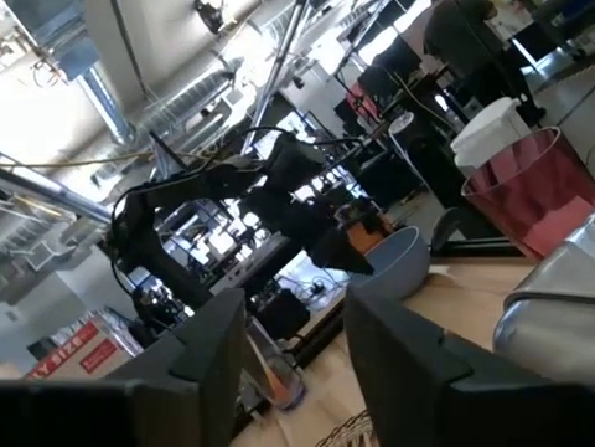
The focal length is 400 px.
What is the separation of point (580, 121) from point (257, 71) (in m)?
3.374

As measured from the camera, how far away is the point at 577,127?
257.7 cm

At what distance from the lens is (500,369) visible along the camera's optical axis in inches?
2.58

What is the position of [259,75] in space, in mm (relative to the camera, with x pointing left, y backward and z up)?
(467, -4856, 1786)

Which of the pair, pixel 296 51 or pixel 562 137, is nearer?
pixel 562 137

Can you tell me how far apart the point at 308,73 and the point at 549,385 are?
201.16 inches

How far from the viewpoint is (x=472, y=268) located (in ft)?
1.883

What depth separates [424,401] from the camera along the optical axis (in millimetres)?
69

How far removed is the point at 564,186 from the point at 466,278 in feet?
0.777

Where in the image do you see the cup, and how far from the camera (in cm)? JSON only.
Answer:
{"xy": [531, 186], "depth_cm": 34.3}

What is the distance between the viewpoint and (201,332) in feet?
0.244

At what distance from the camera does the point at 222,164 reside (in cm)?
57.2

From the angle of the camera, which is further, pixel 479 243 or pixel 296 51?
pixel 296 51

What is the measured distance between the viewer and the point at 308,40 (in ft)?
15.712

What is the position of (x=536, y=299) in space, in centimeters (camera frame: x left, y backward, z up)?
(-8.0, -14.4, -2.6)

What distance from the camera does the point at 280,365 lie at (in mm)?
635

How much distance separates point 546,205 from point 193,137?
482.1cm

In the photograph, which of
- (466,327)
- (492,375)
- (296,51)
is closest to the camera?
(492,375)
